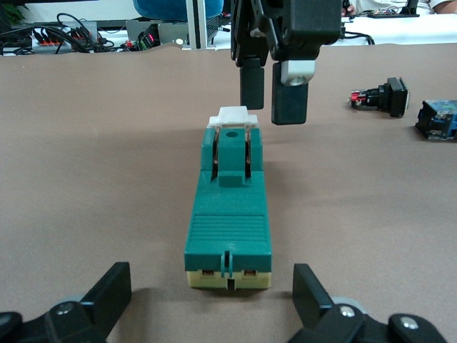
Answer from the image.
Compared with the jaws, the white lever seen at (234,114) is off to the right.
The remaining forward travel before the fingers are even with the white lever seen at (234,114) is 6.4 cm.
